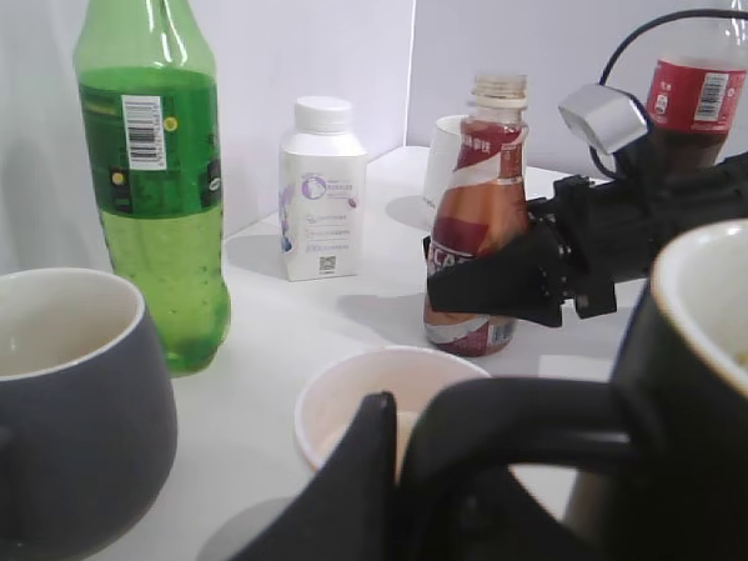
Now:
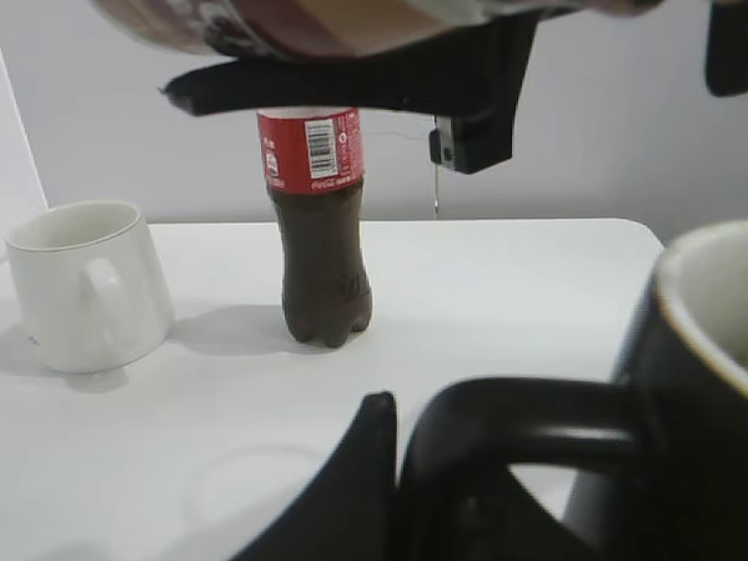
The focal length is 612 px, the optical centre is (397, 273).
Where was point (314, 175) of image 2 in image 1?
[696, 117]
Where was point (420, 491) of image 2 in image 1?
on the gripper
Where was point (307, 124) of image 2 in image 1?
[707, 75]
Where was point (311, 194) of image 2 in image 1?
[689, 133]
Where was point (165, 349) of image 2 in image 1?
hidden
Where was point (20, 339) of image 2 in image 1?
[406, 206]
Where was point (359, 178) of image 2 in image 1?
[728, 130]
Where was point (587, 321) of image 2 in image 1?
out of view
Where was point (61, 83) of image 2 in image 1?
[453, 31]
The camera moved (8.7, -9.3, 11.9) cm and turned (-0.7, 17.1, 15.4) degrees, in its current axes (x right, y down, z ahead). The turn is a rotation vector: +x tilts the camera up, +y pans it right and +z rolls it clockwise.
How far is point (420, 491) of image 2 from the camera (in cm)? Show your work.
Match in image 1: it moves with the camera, so can't triangulate
Estimated depth ≈ 8.4 cm
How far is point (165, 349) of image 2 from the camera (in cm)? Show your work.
Match in image 1: hidden, so can't triangulate
Estimated depth ≈ 41.8 cm
